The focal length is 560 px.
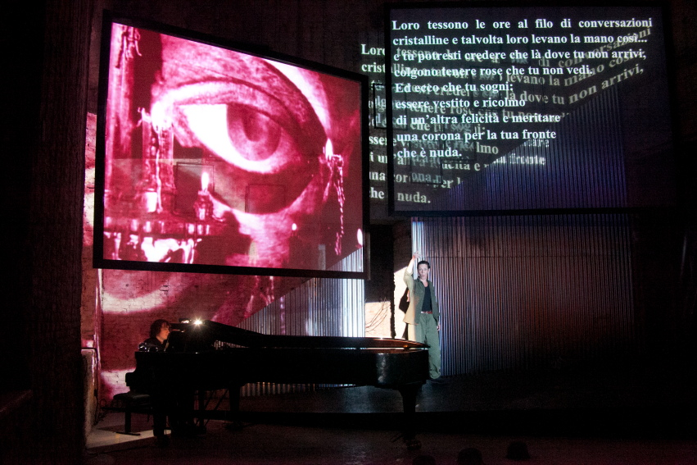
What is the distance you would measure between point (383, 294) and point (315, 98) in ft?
9.30

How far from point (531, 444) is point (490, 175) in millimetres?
3479

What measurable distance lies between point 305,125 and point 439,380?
3179 millimetres

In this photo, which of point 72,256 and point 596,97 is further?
point 596,97

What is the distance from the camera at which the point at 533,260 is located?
23.0ft

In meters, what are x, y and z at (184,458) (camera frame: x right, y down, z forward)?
(-1.12, 1.55, 3.86)

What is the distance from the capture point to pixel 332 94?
20.1 feet

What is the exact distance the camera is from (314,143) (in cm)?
590

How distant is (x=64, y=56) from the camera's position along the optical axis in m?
2.48

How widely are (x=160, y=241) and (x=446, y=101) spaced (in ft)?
12.5

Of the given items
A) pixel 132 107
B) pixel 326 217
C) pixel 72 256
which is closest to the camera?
pixel 72 256

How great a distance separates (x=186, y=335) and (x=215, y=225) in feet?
3.73

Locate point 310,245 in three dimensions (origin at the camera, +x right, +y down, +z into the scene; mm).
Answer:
(-384, 133, 5730)

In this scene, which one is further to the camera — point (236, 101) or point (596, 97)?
point (596, 97)

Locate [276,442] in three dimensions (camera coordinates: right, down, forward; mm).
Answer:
(-564, 1640, 4402)

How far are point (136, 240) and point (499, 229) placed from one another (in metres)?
4.35

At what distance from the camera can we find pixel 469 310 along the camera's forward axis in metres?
6.87

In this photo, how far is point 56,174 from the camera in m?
2.40

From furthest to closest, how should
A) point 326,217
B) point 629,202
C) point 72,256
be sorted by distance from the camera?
point 629,202, point 326,217, point 72,256

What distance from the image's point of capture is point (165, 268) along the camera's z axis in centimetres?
484

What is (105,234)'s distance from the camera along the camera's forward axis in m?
4.57

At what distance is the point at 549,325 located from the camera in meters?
6.93

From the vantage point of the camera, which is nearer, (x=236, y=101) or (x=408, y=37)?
(x=236, y=101)
